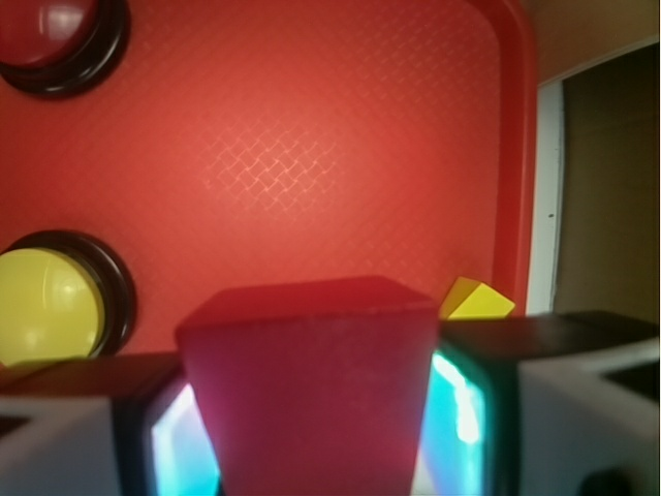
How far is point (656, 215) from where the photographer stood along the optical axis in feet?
0.591

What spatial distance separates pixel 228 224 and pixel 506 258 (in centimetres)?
18.3

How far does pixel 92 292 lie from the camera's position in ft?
0.552

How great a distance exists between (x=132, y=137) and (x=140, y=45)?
0.053 meters

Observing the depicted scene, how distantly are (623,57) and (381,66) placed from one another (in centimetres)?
16.0

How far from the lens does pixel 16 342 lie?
0.541ft

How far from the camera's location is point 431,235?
0.222 meters

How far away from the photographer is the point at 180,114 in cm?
19.3

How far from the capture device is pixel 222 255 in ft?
0.672

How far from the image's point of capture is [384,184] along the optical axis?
0.703 ft

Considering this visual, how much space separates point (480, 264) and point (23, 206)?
289 millimetres

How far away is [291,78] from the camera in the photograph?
0.654 feet

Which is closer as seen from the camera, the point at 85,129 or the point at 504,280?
the point at 85,129

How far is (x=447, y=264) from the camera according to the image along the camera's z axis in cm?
22.6

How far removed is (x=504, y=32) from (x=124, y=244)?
0.910 feet

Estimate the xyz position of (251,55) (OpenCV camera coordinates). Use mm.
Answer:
(-37, -116, 195)

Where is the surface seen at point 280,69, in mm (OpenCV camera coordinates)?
(-20, -108, 198)

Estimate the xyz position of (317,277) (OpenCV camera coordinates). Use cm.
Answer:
(0.2, 1.5, 21.4)

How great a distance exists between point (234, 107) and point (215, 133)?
1.9cm
